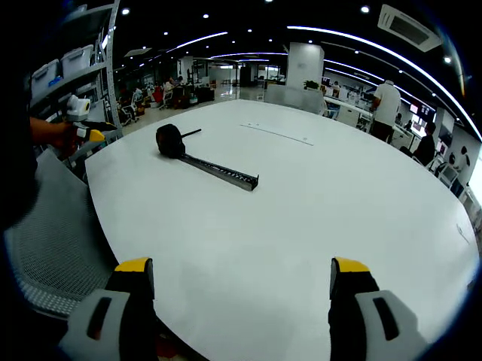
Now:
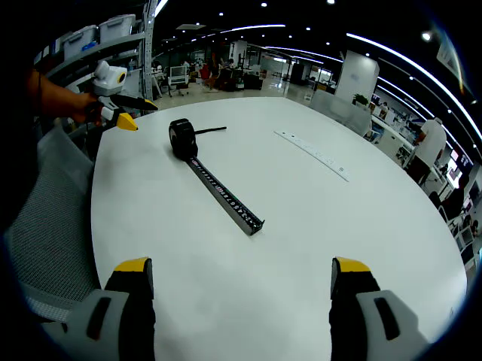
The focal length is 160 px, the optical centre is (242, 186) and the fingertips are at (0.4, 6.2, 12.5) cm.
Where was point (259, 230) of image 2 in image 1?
[256, 185]
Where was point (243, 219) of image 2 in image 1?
[241, 180]
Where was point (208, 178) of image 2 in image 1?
[202, 164]
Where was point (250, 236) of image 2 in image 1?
[250, 191]
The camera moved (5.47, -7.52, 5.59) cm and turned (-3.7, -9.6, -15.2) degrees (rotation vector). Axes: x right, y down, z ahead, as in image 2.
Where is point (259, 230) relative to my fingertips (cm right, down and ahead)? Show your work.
Same point in image 1: (256, 185)
Lens distortion: small
Corrected for the turn = (256, 185) rotated by (3.7, 9.6, 15.2) degrees = (285, 182)
Parallax in y = 182 − 230 = -48 px
Pixels from centre = 182 − 186 = -4 px
Depth = (focal length × move down − pixels from centre × move ahead) ÷ parallax = (160 × (-7.52) − (-4) × 5.59) ÷ (-48) = (-1203.2 − (-22.36)) ÷ (-48) = -1180.84 ÷ (-48) = 24.6 cm
Right of the camera ≈ 2.8 cm
Down from the camera ≈ 6.9 cm
From the fingertips = (right, down, depth) − fingertips = (2.8, 6.9, 24.6) − (0.4, 6.2, 12.5) = (2.4, 0.7, 12.1) cm
Would the fingertips close on that exact spot? no
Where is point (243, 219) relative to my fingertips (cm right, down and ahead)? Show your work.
Same point in image 1: (241, 180)
Lens distortion: small
Corrected for the turn = (241, 180) rotated by (3.7, 9.6, 15.2) degrees = (271, 173)
Parallax in y = 173 − 219 = -46 px
Pixels from centre = 173 − 186 = -13 px
Depth = (focal length × move down − pixels from centre × move ahead) ÷ parallax = (160 × (-7.52) − (-13) × 5.59) ÷ (-46) = (-1203.2 − (-72.67)) ÷ (-46) = -1130.53 ÷ (-46) = 24.6 cm
Right of the camera = (x − centre x) × depth ÷ focal length = (243 − 242) × 24.6 ÷ 160 = 0.2 cm
Down from the camera = (y − centre y) × depth ÷ focal length = (219 − 186) × 24.6 ÷ 160 = 5.1 cm
From the fingertips = (right, down, depth) − fingertips = (0.2, 5.1, 24.6) − (0.4, 6.2, 12.5) = (-0.2, -1.1, 12.1) cm
Would the fingertips close on that exact spot? no
